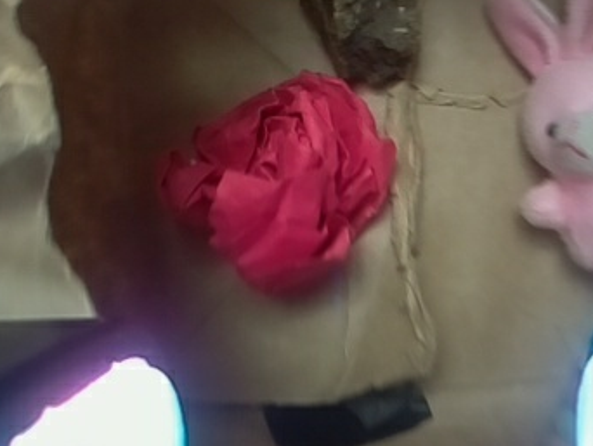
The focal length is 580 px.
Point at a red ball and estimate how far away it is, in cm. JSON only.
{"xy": [280, 177], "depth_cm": 13.2}
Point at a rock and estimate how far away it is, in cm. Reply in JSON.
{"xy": [368, 19], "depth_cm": 15.0}
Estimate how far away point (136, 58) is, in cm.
16.8
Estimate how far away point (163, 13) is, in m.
0.169
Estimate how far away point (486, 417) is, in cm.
16.6
